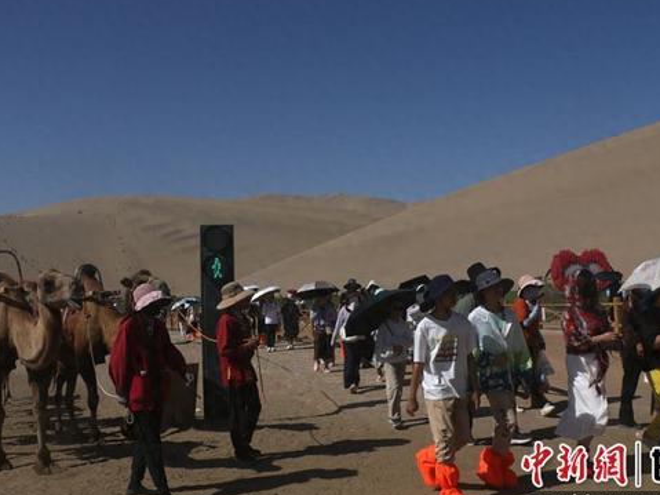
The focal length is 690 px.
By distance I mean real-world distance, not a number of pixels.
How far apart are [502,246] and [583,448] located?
5366 cm

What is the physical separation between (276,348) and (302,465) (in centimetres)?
1702

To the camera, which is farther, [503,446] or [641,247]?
[641,247]

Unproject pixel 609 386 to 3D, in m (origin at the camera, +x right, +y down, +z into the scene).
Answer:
(5.02, 2.50, 12.67)

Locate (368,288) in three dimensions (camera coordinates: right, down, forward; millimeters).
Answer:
(962, 1037, 17406)

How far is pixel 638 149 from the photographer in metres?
71.1

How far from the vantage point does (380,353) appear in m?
9.78

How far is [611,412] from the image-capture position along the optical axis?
9.95 metres

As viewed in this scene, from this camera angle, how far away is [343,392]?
1333 cm

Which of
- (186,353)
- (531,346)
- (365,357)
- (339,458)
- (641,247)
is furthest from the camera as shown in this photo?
(641,247)

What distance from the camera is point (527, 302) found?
392 inches

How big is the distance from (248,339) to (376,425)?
2.91 m

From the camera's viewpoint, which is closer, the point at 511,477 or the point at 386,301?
the point at 511,477

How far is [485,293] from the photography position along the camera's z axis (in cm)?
688

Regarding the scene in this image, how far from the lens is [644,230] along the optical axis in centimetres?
5168

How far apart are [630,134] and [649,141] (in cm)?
666

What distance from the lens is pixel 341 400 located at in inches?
487

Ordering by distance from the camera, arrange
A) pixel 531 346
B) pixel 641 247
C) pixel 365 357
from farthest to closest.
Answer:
pixel 641 247 > pixel 365 357 > pixel 531 346

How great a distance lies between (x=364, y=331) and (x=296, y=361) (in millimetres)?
9845

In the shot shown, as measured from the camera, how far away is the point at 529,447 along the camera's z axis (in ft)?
27.0

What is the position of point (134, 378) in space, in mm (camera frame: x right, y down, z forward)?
(-1823, 1219, 6391)

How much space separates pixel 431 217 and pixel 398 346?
65311mm

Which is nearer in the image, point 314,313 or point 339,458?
point 339,458
